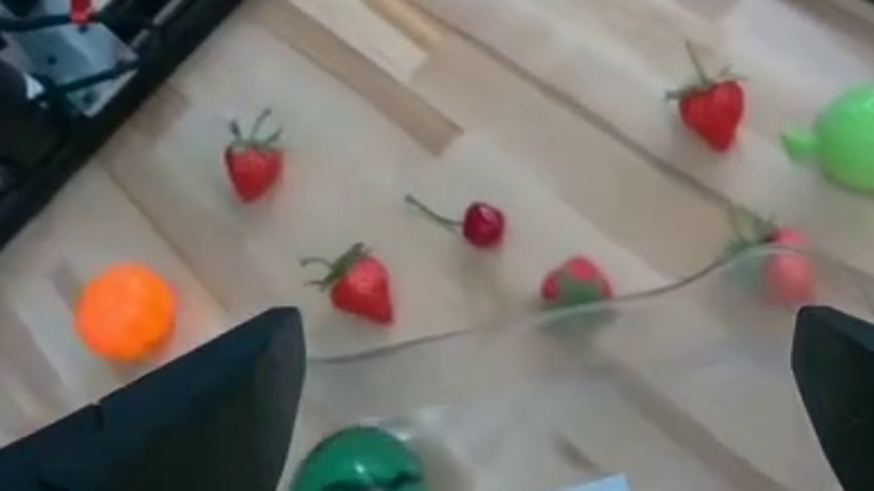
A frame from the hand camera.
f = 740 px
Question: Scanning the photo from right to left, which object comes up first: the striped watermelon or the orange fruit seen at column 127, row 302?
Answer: the striped watermelon

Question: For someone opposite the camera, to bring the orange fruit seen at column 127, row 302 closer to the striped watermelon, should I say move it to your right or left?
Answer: left

